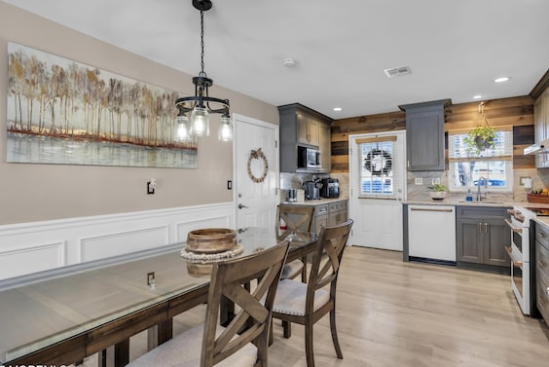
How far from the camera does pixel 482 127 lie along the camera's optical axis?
14.4 ft

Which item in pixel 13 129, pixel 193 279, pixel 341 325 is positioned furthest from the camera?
pixel 341 325

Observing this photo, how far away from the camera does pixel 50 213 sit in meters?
2.22

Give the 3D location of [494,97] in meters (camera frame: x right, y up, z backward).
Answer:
(3.10, 1.21, -4.23)

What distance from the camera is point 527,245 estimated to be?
8.52 feet

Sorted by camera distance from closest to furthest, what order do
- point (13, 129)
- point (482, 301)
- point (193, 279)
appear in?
point (193, 279) < point (13, 129) < point (482, 301)

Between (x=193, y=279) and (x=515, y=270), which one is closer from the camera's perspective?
(x=193, y=279)

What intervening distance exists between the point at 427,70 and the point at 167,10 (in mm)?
2587

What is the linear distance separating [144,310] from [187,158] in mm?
2245

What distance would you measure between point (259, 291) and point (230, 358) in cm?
31

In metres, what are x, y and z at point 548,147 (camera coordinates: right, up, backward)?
(2.29, 0.30, -2.49)

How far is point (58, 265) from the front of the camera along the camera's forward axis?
2238mm

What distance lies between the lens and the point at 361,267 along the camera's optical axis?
416cm

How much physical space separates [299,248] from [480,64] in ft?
8.75

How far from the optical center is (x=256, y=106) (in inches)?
168

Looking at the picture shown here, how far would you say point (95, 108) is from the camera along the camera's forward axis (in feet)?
8.11

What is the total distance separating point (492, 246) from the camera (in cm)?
379

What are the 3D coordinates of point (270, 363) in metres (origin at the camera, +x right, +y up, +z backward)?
(-0.03, -1.19, -2.03)

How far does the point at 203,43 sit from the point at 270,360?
2484 millimetres

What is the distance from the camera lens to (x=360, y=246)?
542 centimetres

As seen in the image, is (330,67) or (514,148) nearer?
(330,67)

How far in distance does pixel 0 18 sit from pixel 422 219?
4777 millimetres

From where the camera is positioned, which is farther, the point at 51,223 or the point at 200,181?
the point at 200,181
